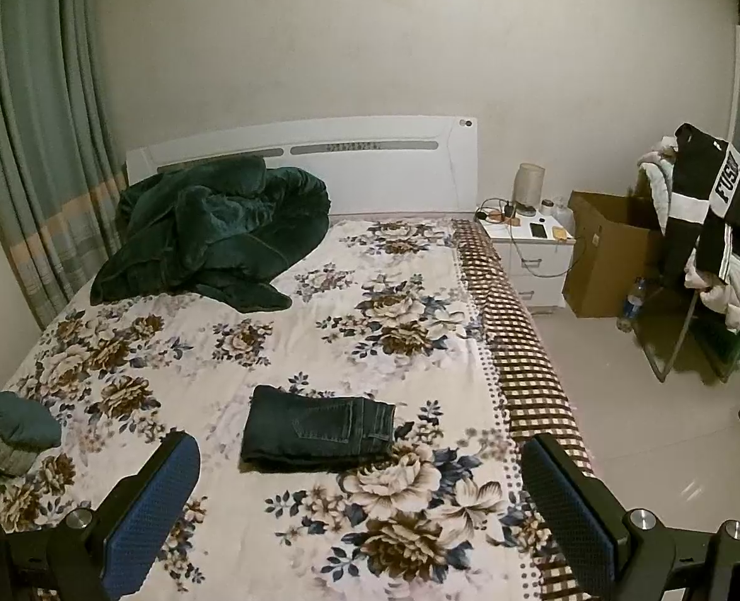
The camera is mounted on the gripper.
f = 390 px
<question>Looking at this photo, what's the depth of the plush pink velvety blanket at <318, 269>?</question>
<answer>This image doesn't seem to have a plush pink velvety blanket in it.</answer>
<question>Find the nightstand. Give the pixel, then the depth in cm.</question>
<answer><536, 256>, 184 cm</answer>
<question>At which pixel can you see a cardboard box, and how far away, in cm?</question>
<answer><605, 256>, 178 cm</answer>
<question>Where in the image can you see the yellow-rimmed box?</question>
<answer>The camera can't see the yellow-rimmed box from here.</answer>
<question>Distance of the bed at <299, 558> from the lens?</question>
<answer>around 62 cm</answer>
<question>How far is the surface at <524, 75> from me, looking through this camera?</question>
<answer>around 168 cm</answer>
